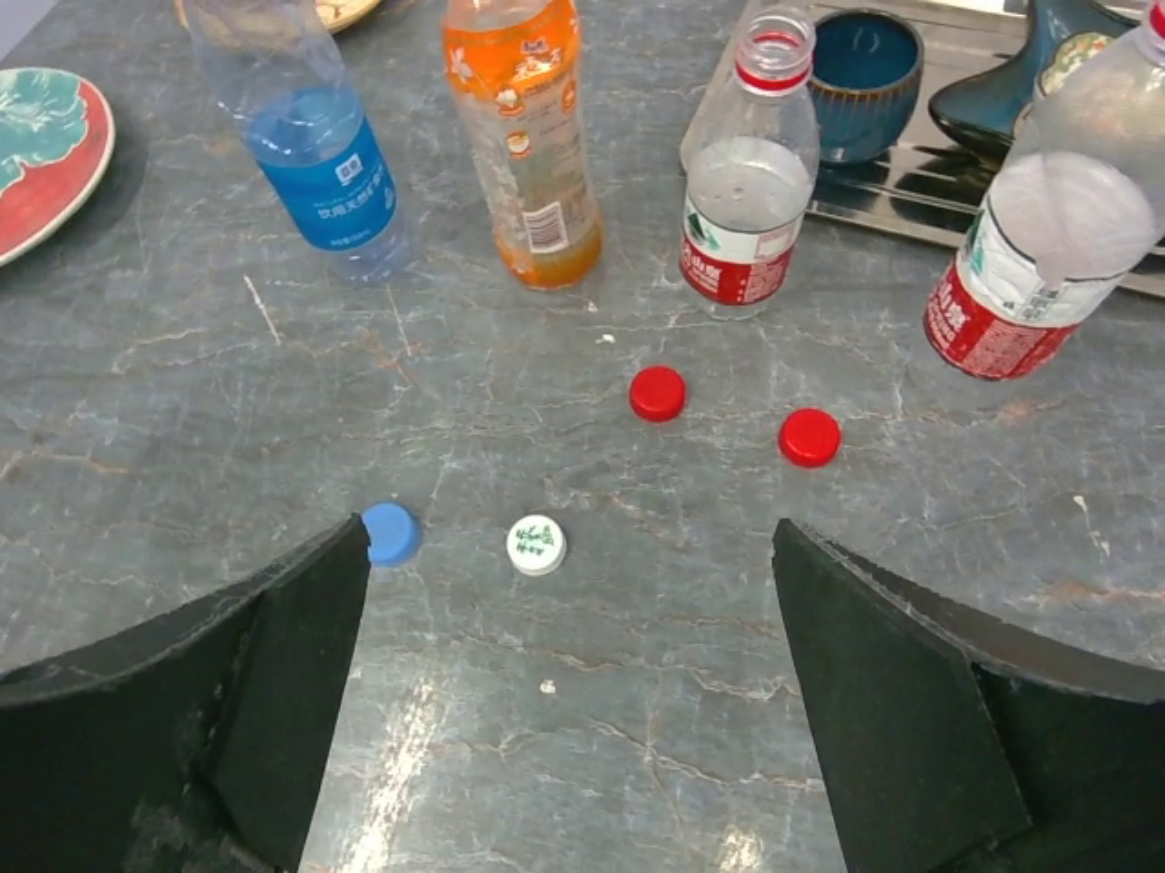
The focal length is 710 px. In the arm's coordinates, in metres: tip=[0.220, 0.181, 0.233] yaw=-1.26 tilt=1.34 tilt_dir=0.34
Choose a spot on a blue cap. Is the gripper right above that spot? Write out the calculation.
Blue cap: pixel (394, 531)
Going straight down, the gripper lands at: (624, 686)
Gap right in the image ≈ -0.119 m
Gap up in the image ≈ 0.079 m
Image right, in the arm's axes = (cos(yaw), sin(yaw)) = (cos(-1.26), sin(-1.26)) = (0.306, -0.952)
Image up, in the arm's axes = (-sin(yaw), cos(yaw)) = (0.952, 0.306)
Move = gap right × image right + gap up × image up = -0.119 × (0.306, -0.952) + 0.079 × (0.952, 0.306) = (0.039, 0.137) m
Target = tip + move = (0.220, 0.181) + (0.039, 0.137) = (0.259, 0.318) m
Distance to move = √(0.039² + 0.137²) = 0.142 m
Lined up (within 0.02 m)? 0.142 ≥ 0.02, so no
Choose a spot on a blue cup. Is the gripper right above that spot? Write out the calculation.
Blue cup: pixel (867, 55)
Going straight down, the gripper lands at: (624, 686)
Gap right in the image ≈ 0.172 m
Gap up in the image ≈ 0.374 m
Image right, in the arm's axes = (cos(yaw), sin(yaw)) = (cos(-1.26), sin(-1.26)) = (0.306, -0.952)
Image up, in the arm's axes = (-sin(yaw), cos(yaw)) = (0.952, 0.306)
Move = gap right × image right + gap up × image up = 0.172 × (0.306, -0.952) + 0.374 × (0.952, 0.306) = (0.409, -0.049) m
Target = tip + move = (0.220, 0.181) + (0.409, -0.049) = (0.629, 0.132) m
Distance to move = √(0.409² + (-0.049)²) = 0.412 m
Lined up (within 0.02 m)? 0.412 ≥ 0.02, so no
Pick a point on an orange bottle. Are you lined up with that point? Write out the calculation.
Orange bottle: pixel (512, 50)
Going straight down, the gripper lands at: (624, 686)
Gap right in the image ≈ -0.030 m
Gap up in the image ≈ 0.233 m
Image right, in the arm's axes = (cos(yaw), sin(yaw)) = (cos(-1.26), sin(-1.26)) = (0.306, -0.952)
Image up, in the arm's axes = (-sin(yaw), cos(yaw)) = (0.952, 0.306)
Move = gap right × image right + gap up × image up = -0.030 × (0.306, -0.952) + 0.233 × (0.952, 0.306) = (0.213, 0.100) m
Target = tip + move = (0.220, 0.181) + (0.213, 0.100) = (0.433, 0.281) m
Distance to move = √(0.213² + 0.100²) = 0.235 m
Lined up (within 0.02 m)? 0.235 ≥ 0.02, so no
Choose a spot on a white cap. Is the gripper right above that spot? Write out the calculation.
White cap: pixel (536, 544)
Going straight down, the gripper lands at: (624, 686)
Gap right in the image ≈ -0.043 m
Gap up in the image ≈ 0.069 m
Image right, in the arm's axes = (cos(yaw), sin(yaw)) = (cos(-1.26), sin(-1.26)) = (0.306, -0.952)
Image up, in the arm's axes = (-sin(yaw), cos(yaw)) = (0.952, 0.306)
Move = gap right × image right + gap up × image up = -0.043 × (0.306, -0.952) + 0.069 × (0.952, 0.306) = (0.053, 0.062) m
Target = tip + move = (0.220, 0.181) + (0.053, 0.062) = (0.273, 0.243) m
Distance to move = √(0.053² + 0.062²) = 0.082 m
Lined up (within 0.02 m)? 0.082 ≥ 0.02, so no
